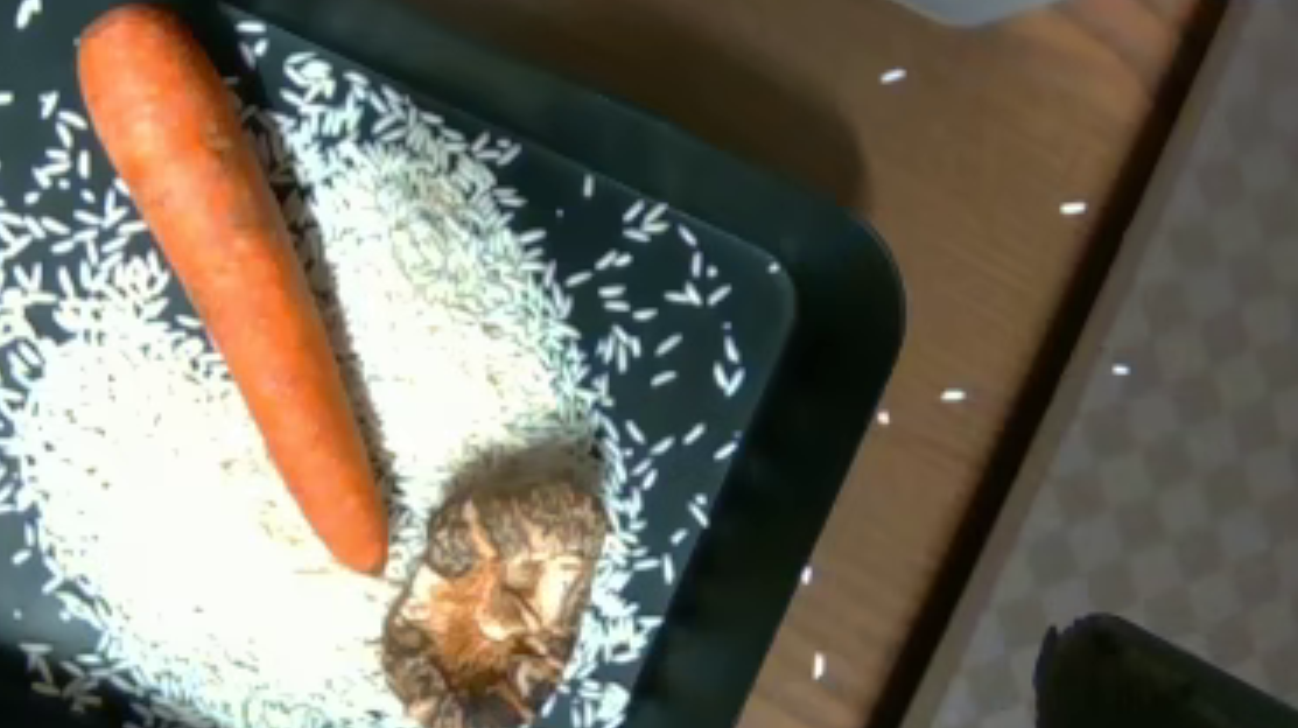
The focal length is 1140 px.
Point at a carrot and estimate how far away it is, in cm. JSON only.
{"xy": [162, 113], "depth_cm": 23.8}
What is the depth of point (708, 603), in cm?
27.0
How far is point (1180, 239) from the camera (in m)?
0.29
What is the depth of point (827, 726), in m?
0.28
